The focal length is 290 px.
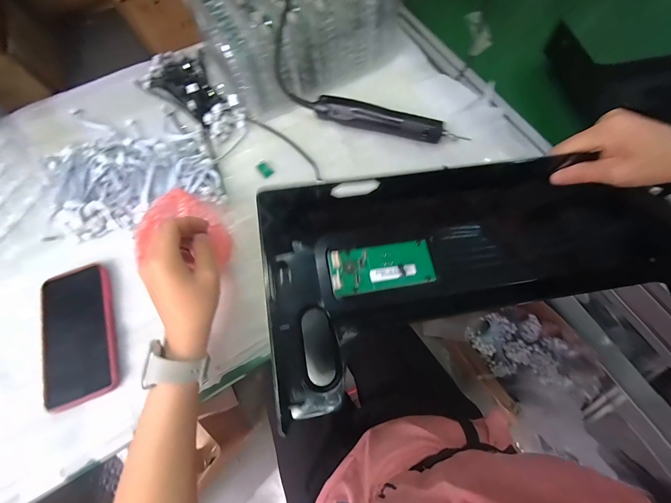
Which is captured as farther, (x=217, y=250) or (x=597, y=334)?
(x=597, y=334)

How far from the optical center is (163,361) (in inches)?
10.63

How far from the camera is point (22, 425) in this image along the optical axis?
0.324 meters

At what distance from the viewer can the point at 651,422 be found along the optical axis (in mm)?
868

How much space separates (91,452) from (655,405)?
1356 millimetres

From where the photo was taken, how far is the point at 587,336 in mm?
970

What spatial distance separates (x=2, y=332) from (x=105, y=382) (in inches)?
5.90

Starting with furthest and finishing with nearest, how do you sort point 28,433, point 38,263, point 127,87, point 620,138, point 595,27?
point 595,27
point 127,87
point 38,263
point 28,433
point 620,138

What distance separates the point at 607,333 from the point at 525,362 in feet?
1.089

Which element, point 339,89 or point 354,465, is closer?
point 354,465

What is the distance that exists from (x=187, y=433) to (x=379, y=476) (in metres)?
0.251

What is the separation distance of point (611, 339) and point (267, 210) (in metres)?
1.181

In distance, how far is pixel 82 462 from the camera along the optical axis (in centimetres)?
32.2

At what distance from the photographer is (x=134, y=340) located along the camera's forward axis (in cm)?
37.2

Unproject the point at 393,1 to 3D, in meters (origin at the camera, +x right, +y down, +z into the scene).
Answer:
(0.094, -0.402, 0.473)

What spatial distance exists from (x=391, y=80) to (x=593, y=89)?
1.010ft

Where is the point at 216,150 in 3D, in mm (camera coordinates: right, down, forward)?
(-184, -157, 455)

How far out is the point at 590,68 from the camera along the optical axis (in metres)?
0.443

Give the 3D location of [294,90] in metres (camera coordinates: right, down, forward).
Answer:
(-0.066, -0.260, 0.473)

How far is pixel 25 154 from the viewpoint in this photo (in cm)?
43.7

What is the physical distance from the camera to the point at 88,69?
5.708ft

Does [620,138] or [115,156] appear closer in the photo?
[620,138]

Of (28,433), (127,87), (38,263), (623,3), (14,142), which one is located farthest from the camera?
(623,3)
